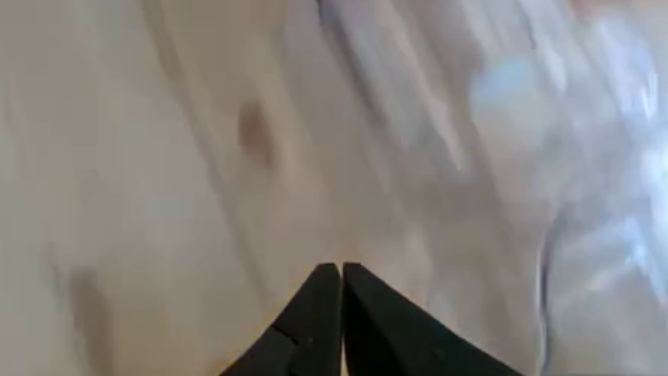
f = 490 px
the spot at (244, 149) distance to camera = 25.2 cm
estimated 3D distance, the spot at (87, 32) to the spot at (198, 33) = 5.7 cm
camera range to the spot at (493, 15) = 31.1 cm
